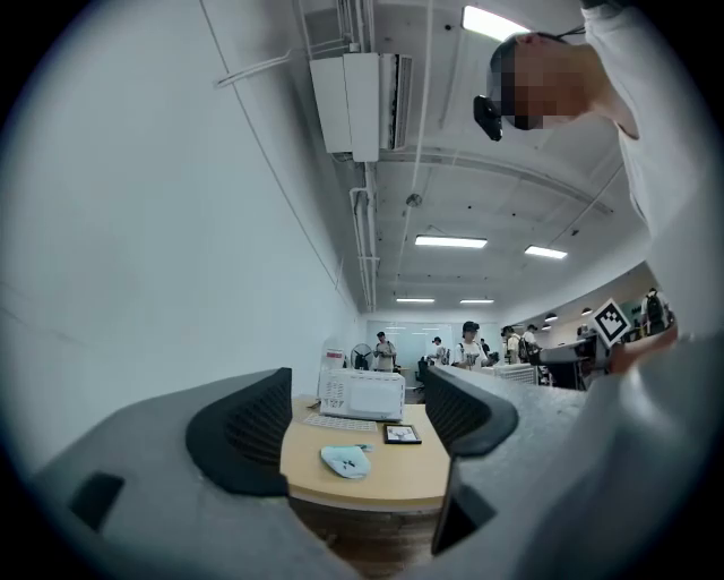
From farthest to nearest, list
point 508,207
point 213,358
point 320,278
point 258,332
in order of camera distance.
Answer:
1. point 508,207
2. point 320,278
3. point 258,332
4. point 213,358

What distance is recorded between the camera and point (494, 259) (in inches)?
158.97

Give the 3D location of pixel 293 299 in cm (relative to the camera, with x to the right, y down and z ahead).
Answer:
(-57.9, 12.1, 139.4)

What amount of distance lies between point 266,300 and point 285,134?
1257mm

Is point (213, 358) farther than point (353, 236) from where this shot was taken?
No

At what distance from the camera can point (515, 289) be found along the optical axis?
4.738 meters

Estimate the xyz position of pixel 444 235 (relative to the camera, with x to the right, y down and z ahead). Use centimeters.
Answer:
(185.4, -113.3, 353.7)

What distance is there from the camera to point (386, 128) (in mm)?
1240

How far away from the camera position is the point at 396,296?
5699 millimetres

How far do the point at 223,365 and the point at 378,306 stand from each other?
5.198m

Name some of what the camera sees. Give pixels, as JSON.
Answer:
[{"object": "pouch", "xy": [345, 458]}]

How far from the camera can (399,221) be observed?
3.338m

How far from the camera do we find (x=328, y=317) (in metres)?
2.410

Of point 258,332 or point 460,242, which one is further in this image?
point 460,242

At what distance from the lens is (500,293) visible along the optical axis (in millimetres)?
5134

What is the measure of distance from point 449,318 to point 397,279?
2188 millimetres

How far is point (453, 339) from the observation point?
4.930 meters

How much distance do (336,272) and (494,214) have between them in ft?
10.794
